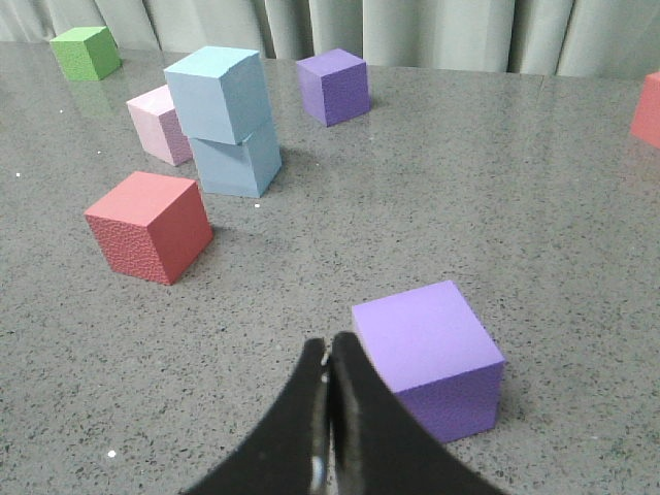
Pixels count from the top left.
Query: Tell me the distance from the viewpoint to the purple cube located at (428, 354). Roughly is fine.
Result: 25 centimetres
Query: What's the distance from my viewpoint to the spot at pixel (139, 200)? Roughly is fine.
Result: 39 centimetres
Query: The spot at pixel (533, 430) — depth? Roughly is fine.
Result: 28 centimetres
